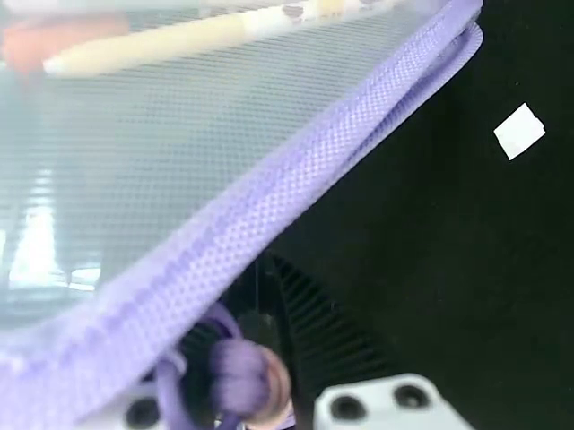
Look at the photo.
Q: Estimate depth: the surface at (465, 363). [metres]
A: 0.272 metres, roughly.
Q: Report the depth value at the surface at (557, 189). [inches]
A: Roughly 9.5 inches.
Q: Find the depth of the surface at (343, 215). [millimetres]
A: The camera is 246 millimetres from the surface at (343, 215).
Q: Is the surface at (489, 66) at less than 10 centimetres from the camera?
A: no
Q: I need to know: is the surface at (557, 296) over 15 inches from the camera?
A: no
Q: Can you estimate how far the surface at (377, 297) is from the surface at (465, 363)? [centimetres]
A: 7.8 centimetres or so.
